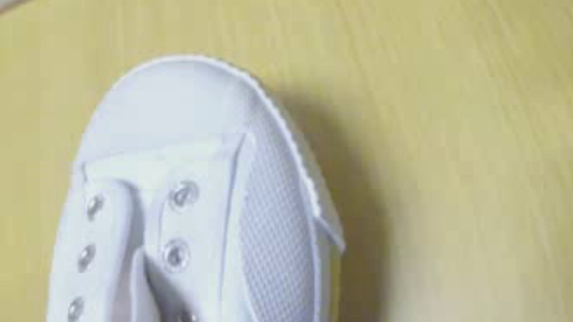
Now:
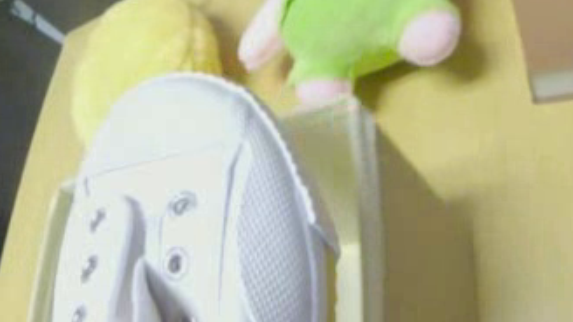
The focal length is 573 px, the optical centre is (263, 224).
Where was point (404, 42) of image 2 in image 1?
out of view
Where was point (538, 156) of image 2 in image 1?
out of view
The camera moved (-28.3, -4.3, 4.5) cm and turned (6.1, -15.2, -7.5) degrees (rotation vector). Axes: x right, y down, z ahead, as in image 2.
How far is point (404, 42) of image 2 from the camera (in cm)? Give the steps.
Same point in image 1: out of view, so can't triangulate
Depth ≈ 35.3 cm
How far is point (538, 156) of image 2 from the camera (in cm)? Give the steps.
Same point in image 1: out of view, so can't triangulate
Depth ≈ 34.9 cm
